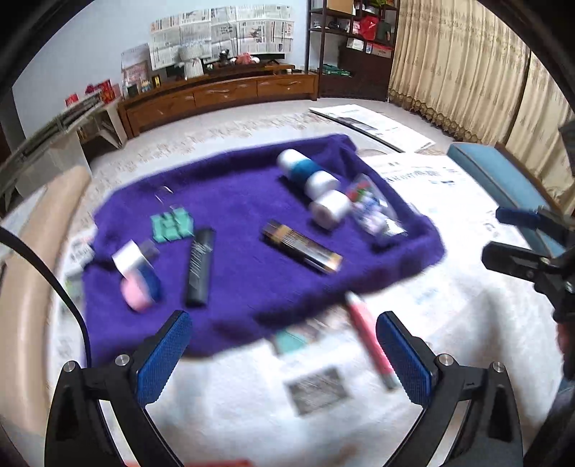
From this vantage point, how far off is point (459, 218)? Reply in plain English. It's 25.1 centimetres away.
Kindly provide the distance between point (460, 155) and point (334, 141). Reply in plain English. About 73.5 centimetres.
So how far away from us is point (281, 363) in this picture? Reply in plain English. It's roughly 15.1 centimetres from the lens.
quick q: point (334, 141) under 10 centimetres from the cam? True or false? false
